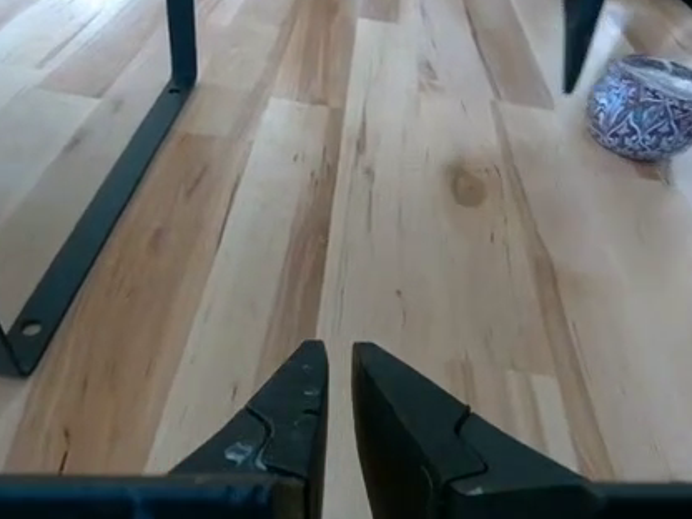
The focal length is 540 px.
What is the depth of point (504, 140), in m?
0.299
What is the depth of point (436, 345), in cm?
19.4
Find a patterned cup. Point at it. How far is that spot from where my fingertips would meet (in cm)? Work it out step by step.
Where the fingertips would meet: at (341, 378), depth ≈ 11.0 cm
Patterned cup: at (656, 103), depth ≈ 27.7 cm
Ahead = object depth - fingertip depth = 27.7 - 11.0 = 16.7 cm
Right of the fingertips ≈ 17.9 cm
Down from the fingertips ≈ -11.3 cm
Distance = √(ahead² + right² + down²) = √(16.7² + 17.9² + (-11.3)²) = 27.0 cm
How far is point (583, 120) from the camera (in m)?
0.327
